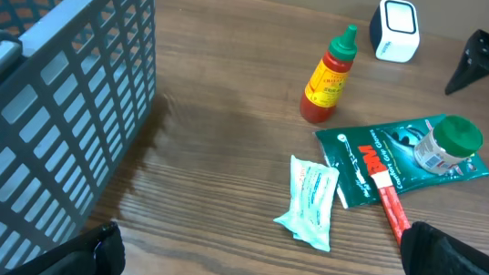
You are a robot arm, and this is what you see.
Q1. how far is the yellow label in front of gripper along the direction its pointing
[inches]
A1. Roughly 15.0 inches ahead of the tips.

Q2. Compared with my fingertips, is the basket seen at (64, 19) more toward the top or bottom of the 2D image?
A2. The basket seen at (64, 19) is closer to the top edge than the fingertips.

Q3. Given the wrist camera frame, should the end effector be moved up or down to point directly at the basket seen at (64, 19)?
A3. The answer is up.

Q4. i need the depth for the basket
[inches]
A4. Its depth is about 7.4 inches.

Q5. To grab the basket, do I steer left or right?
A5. Pretty sure it's left.

